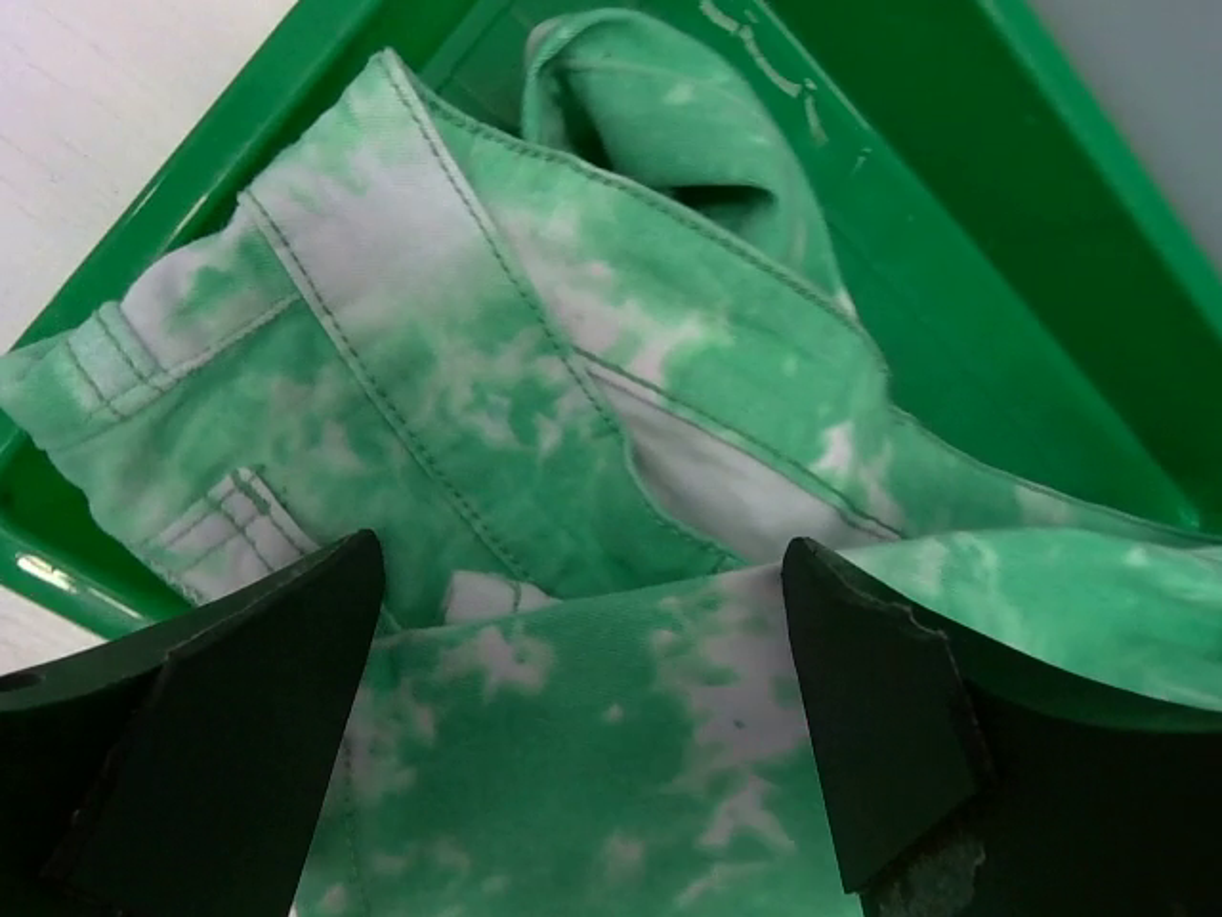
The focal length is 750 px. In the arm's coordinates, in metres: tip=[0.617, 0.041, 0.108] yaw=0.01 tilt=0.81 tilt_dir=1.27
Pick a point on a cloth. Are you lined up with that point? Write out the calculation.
Cloth: pixel (434, 325)
Spot straight below the gripper: (575, 549)
Error right in the picture ~ -0.027 m
Error up in the picture ~ 0.044 m
Picture right, in the arm's axes = (cos(yaw), sin(yaw)) = (cos(0.01), sin(0.01)) = (1.000, 0.010)
Picture up, in the arm's axes = (-sin(yaw), cos(yaw)) = (-0.010, 1.000)
Move = error right * picture right + error up * picture up = -0.027 * (1.000, 0.010) + 0.044 * (-0.010, 1.000) = (-0.027, 0.044) m
Target = tip + move = (0.617, 0.041) + (-0.027, 0.044) = (0.590, 0.085) m
Distance to move = sqrt((-0.027)**2 + 0.044**2) = 0.052 m
Lined up (within 0.02 m)? 0.052 >= 0.02, so no
